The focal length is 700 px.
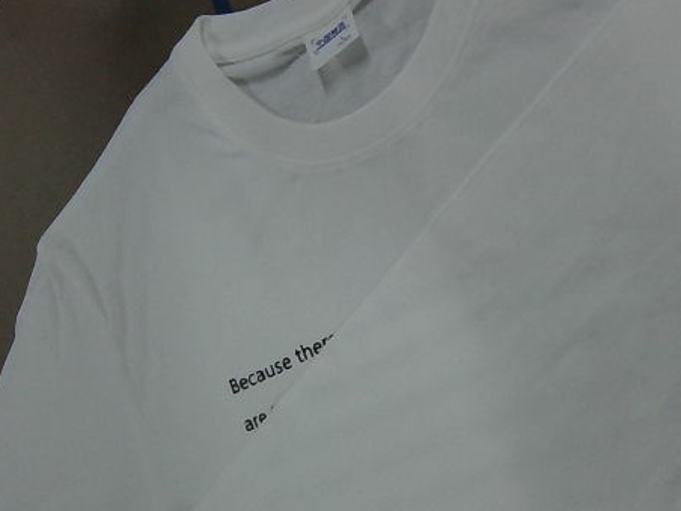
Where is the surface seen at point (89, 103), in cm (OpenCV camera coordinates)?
(-16.0, -9.7, 45.6)

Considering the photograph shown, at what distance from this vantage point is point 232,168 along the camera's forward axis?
40.1 centimetres

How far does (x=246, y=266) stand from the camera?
39.8 centimetres

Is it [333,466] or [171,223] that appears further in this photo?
[171,223]

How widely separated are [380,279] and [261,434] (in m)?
0.117

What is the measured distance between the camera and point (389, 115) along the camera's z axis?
35.2 centimetres

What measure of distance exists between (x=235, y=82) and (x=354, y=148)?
87 millimetres

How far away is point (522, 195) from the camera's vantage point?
319 mm

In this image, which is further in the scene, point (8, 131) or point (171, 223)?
point (8, 131)

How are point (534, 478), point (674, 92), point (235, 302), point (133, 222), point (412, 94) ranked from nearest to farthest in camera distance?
1. point (674, 92)
2. point (534, 478)
3. point (412, 94)
4. point (235, 302)
5. point (133, 222)

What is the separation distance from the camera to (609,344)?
0.300m

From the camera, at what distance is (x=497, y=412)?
1.069 feet

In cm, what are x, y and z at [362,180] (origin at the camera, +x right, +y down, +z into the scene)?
(1.1, -3.9, 36.1)

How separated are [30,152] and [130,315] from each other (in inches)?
5.47

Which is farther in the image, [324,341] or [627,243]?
[324,341]

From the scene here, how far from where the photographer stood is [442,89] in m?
0.338

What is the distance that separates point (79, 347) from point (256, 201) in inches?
6.69

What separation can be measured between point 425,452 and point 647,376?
0.373 ft

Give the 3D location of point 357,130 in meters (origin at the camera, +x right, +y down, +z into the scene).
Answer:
(0.009, -0.065, 0.361)

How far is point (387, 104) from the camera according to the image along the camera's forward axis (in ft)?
1.156

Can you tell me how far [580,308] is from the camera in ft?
1.005

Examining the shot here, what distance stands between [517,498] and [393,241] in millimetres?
137

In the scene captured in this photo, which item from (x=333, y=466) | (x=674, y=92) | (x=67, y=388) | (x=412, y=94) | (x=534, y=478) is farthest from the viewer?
(x=67, y=388)
